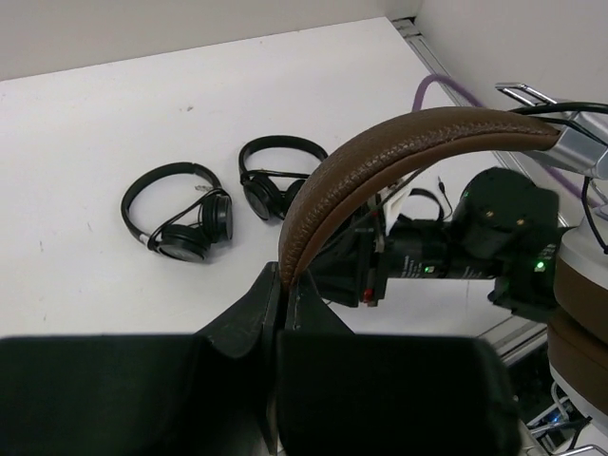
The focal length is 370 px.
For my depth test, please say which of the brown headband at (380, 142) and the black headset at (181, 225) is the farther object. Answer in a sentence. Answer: The black headset is deeper.
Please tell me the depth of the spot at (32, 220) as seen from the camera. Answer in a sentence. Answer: It's 520 mm away.
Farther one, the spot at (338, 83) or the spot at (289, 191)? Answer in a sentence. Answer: The more distant is the spot at (338, 83).
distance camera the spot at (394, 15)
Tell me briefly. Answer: Close to 890 mm.
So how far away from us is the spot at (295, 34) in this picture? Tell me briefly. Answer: About 787 mm from the camera.
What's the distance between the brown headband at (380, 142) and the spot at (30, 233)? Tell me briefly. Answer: Roughly 571 mm.
